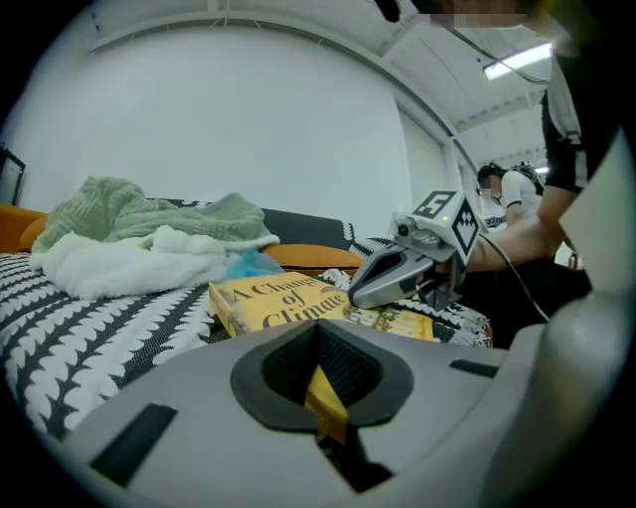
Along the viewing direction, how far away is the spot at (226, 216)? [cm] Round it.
41
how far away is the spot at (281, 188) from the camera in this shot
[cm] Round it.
69
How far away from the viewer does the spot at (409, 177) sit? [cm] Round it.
110
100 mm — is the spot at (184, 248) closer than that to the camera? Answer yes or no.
No.
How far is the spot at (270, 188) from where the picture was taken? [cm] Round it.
67
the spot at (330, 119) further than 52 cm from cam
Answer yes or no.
Yes.
